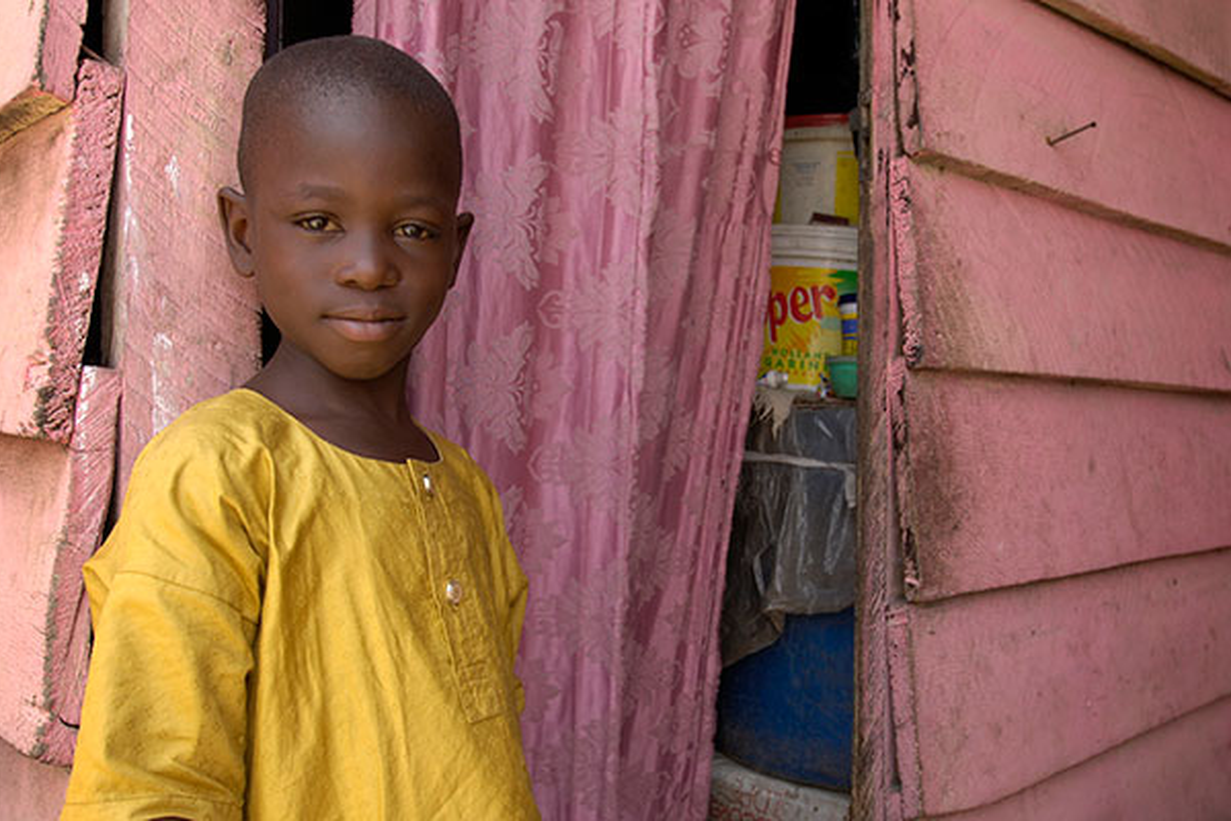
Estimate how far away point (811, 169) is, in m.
2.225
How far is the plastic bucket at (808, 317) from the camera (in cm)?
213.3
